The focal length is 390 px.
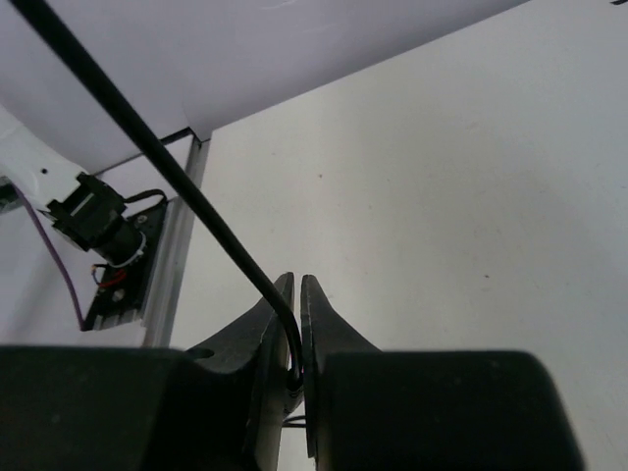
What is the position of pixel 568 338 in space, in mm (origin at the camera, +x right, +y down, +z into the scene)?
(199, 76, 297)

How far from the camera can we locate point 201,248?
53.9 cm

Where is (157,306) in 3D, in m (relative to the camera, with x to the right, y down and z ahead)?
(-0.210, 0.087, 0.513)

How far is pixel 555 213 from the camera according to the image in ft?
1.20

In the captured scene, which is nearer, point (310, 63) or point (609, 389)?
point (609, 389)

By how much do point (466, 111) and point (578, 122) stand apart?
0.429 ft

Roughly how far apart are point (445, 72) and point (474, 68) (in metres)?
0.04

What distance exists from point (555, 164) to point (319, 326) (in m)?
0.41

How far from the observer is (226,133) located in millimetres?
727

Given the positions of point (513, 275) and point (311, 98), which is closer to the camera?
point (513, 275)

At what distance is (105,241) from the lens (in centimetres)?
52.6

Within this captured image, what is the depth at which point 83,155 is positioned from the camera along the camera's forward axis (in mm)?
804

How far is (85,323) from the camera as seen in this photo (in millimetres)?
533

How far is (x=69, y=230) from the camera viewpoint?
0.48m

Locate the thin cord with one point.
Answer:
[196, 201]

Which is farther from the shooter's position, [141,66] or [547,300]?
[141,66]

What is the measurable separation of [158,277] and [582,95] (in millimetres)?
590

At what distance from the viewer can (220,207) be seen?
1.914ft
